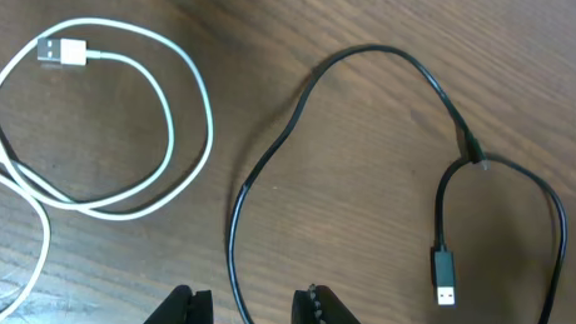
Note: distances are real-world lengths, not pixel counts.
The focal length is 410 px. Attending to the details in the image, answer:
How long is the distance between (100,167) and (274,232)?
11.7cm

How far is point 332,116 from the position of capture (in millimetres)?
298

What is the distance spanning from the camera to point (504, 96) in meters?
0.37

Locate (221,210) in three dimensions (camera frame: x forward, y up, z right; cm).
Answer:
(25.7, -3.1, -4.3)

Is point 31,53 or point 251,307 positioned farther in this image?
point 251,307

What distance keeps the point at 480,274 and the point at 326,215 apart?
15.0cm

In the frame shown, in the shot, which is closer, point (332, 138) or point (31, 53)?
point (31, 53)

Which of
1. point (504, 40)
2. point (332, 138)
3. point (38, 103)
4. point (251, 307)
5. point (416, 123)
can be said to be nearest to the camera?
point (38, 103)

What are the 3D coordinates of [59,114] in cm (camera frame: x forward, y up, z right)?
(22.3, 2.7, -13.1)

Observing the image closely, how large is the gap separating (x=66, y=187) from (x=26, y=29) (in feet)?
0.31

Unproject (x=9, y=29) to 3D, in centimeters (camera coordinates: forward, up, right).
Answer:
(21.6, 7.5, -15.7)

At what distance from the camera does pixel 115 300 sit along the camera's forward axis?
22.6 cm

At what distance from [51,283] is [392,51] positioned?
283mm

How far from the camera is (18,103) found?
0.21m

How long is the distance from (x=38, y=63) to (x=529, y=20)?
412 millimetres

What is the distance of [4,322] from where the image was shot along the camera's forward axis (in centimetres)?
20.2

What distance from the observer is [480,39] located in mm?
367

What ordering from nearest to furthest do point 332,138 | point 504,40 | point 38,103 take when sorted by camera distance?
point 38,103 → point 332,138 → point 504,40

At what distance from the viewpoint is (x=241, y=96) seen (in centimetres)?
27.0

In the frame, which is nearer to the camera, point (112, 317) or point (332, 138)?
point (112, 317)

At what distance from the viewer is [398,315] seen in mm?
306

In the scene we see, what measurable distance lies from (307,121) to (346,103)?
0.118ft

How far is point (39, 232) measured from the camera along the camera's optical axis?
0.21 m
